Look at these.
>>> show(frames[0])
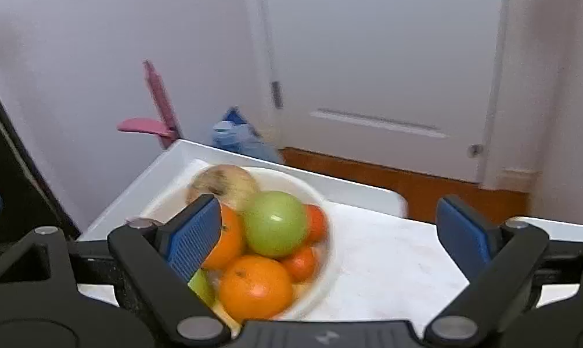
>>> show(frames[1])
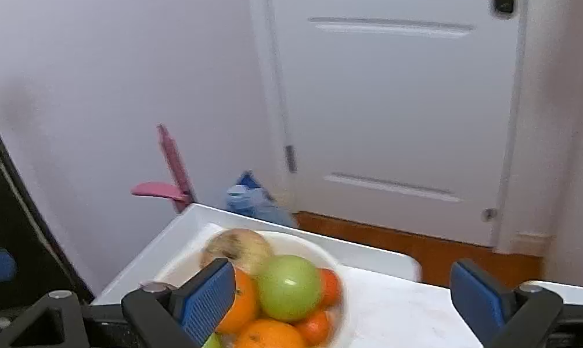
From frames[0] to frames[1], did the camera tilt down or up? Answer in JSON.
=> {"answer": "up"}
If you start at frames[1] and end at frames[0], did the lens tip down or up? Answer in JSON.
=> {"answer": "down"}
